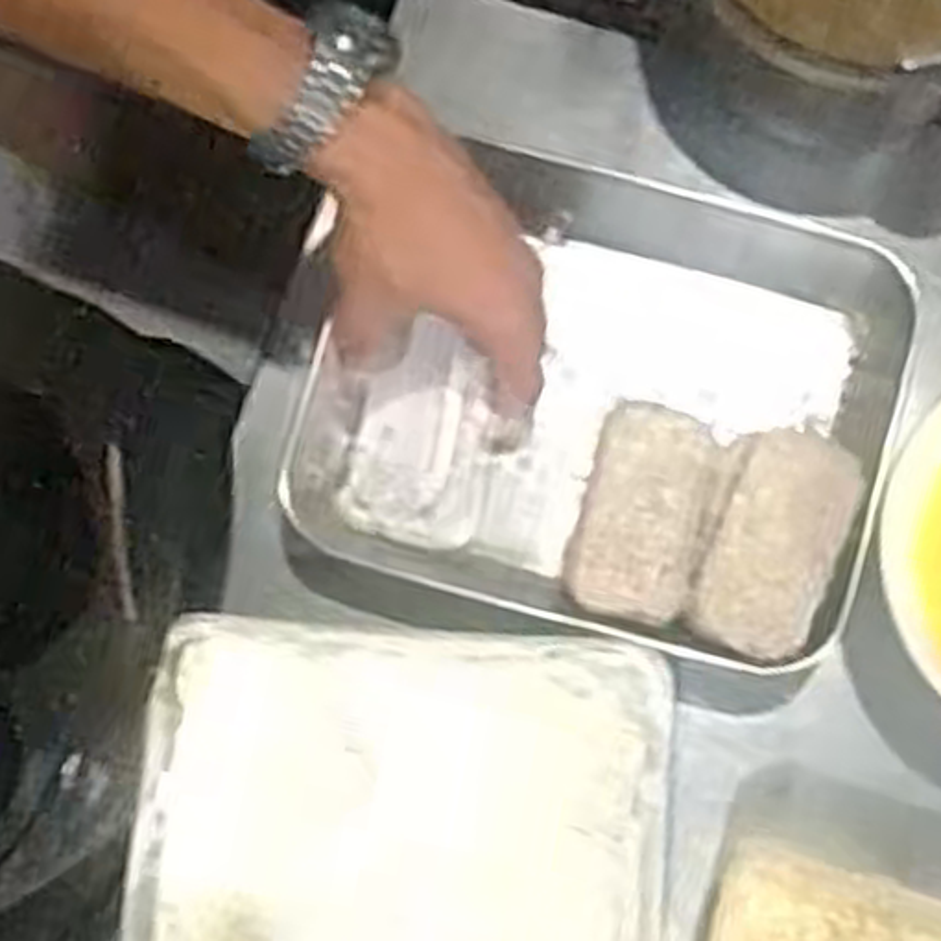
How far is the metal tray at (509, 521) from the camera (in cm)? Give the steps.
Edges: (292, 300), (889, 459)
Real size ≈ 28.3 cm
Size in the image = √((889 - 292)² + (459 - 300)²) = 618 px
Focal length ≈ 1390 px
Distance from the camera = focal length × real size / size in the image = 1390 × 28.3 / 618 = 63.7 cm
